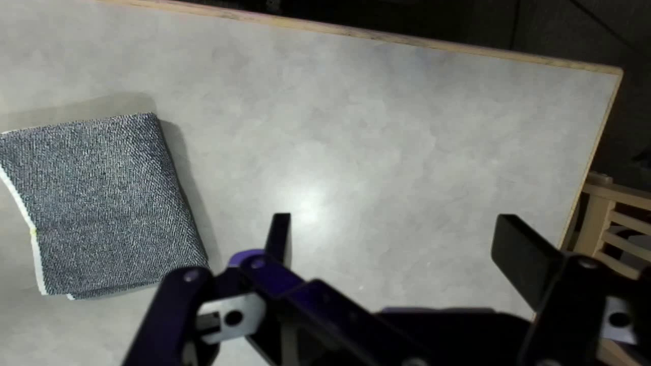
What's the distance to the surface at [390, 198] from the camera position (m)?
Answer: 0.592
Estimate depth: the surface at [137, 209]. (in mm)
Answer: 495
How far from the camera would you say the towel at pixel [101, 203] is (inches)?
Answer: 19.2
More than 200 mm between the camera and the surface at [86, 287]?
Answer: yes
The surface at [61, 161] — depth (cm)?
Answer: 46.2
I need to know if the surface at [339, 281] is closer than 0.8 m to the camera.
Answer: yes
